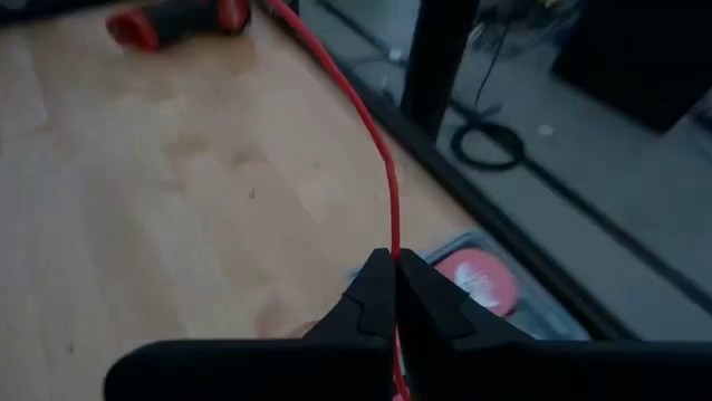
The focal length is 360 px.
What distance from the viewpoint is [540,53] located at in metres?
2.001

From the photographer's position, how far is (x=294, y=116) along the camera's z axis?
0.415 m

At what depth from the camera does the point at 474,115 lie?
1640 millimetres

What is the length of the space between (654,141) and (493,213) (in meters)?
1.812

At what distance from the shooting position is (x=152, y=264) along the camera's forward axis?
29.8 centimetres

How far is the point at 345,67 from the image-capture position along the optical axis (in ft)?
1.462

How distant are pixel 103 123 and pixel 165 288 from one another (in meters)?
0.221

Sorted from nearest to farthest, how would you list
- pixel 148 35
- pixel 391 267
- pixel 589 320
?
pixel 391 267 < pixel 589 320 < pixel 148 35

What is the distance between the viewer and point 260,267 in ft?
0.990

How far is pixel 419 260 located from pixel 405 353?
0.023m

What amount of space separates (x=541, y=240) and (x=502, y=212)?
1.079 meters

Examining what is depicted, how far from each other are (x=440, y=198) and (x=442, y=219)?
0.025m

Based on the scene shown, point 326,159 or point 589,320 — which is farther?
point 326,159

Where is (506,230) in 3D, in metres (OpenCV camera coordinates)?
(0.132, 0.027, 0.317)

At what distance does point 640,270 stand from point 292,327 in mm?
1395

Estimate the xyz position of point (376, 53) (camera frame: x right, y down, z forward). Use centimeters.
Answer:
(10.8, -77.4, 190.6)

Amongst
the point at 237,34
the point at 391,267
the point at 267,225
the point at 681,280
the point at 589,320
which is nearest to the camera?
the point at 391,267

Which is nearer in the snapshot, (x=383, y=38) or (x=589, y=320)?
(x=589, y=320)

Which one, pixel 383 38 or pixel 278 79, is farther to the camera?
pixel 383 38

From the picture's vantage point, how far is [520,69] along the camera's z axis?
1893 mm

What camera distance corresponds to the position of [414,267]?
87 mm

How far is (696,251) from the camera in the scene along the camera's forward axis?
127.7 centimetres

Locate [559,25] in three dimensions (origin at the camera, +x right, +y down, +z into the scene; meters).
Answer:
(1.143, -0.984, 2.013)
